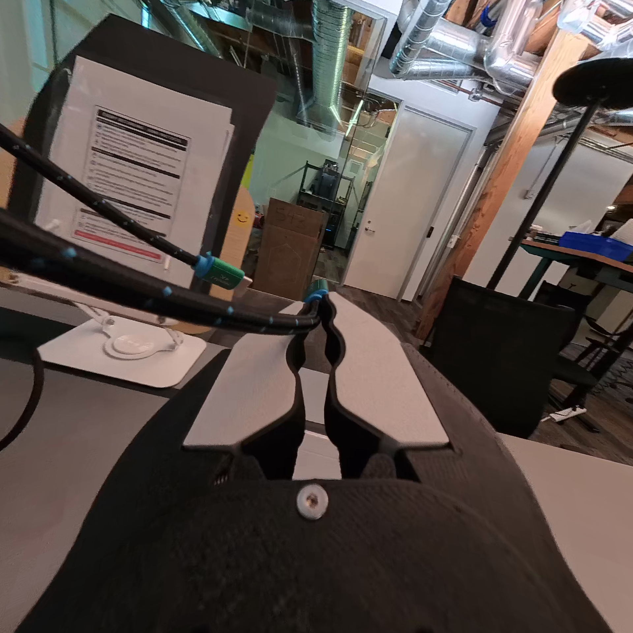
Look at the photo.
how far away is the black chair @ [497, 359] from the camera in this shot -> In this image, the depth of the black chair @ [497, 359] is roughly 0.795 m.
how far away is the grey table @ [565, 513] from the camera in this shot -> In this image, the depth of the grey table @ [565, 513] is roughly 0.471 m.
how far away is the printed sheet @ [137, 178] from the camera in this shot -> In this image, the depth of the printed sheet @ [137, 178] is roughly 0.368 m.
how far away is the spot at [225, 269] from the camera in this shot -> In this image, the depth of the spot at [225, 269] is roughly 0.181 m.
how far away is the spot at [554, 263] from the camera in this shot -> In this image, the depth of the spot at [554, 263] is roughly 4.420 m.
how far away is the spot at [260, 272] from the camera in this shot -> In this image, the depth of the spot at [260, 272] is roughly 2.818 m.
